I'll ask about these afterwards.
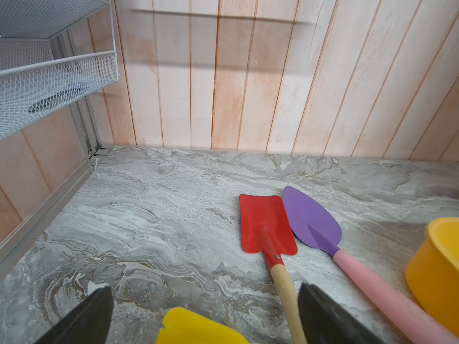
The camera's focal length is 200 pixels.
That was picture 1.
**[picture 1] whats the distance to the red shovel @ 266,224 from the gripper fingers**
Roughly 188 millimetres.

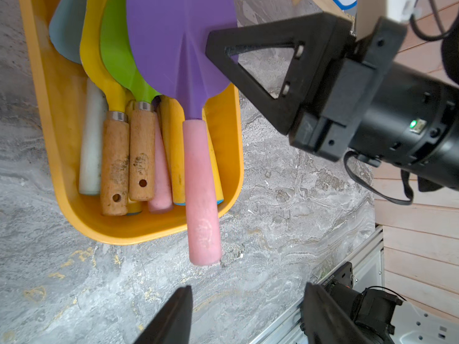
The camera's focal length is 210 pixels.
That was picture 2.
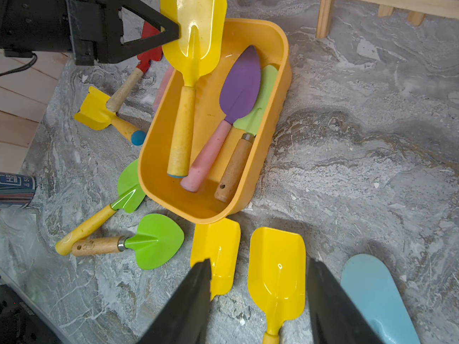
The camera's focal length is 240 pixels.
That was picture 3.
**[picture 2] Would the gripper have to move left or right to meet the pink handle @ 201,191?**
Left, that's it.

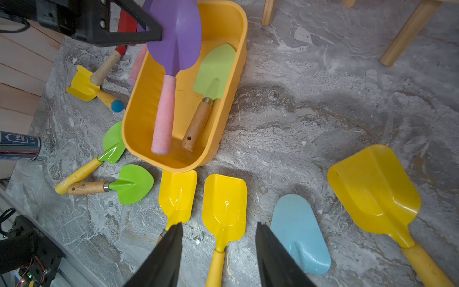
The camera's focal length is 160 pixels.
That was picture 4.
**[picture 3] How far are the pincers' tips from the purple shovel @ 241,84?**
Around 294 millimetres to the purple shovel @ 241,84.

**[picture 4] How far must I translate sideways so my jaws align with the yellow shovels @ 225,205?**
Roughly 6 millimetres to the right for the yellow shovels @ 225,205.

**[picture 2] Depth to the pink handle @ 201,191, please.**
148 millimetres from the camera.

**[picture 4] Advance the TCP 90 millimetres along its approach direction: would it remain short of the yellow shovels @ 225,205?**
Yes.

